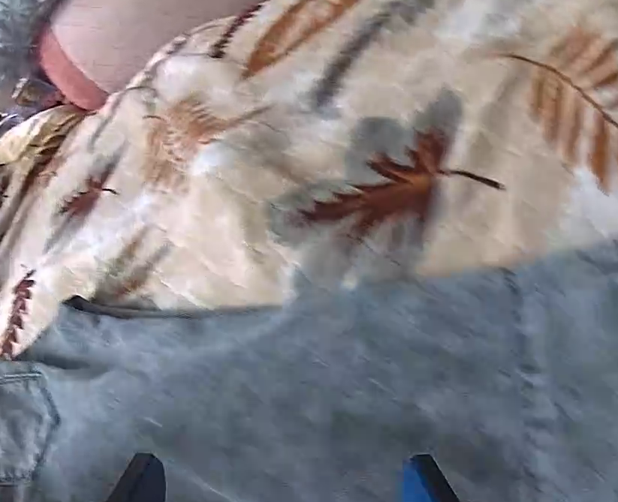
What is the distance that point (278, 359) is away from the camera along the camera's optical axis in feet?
0.814

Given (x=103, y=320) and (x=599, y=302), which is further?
(x=103, y=320)

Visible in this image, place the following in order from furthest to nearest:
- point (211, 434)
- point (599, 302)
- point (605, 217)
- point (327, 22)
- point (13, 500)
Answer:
1. point (327, 22)
2. point (13, 500)
3. point (211, 434)
4. point (605, 217)
5. point (599, 302)

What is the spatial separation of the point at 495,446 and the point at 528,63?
9.45 inches

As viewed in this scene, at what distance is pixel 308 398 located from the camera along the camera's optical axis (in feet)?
0.748

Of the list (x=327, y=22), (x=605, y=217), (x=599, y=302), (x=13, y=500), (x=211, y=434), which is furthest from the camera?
(x=327, y=22)

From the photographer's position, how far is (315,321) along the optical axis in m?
0.246

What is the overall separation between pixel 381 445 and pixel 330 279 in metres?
0.102

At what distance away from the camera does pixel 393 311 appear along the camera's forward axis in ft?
0.739

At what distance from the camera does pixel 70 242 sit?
0.470 m

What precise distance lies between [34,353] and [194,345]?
0.743 feet

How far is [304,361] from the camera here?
24.0 centimetres

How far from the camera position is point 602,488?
0.439 feet

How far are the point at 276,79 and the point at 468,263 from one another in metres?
0.261

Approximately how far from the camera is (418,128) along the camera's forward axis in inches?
11.23

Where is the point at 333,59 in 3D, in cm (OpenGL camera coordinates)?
(2.3, 16.5, -37.2)

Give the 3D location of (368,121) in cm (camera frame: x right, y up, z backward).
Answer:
(4.1, 9.1, -31.2)

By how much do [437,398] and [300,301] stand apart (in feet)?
0.334

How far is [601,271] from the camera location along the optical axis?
17.8 cm

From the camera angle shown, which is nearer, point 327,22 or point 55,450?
point 55,450

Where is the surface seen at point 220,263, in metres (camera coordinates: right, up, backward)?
(-0.062, -0.008, -0.319)

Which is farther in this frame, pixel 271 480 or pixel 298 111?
pixel 298 111

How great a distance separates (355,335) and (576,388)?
112 millimetres
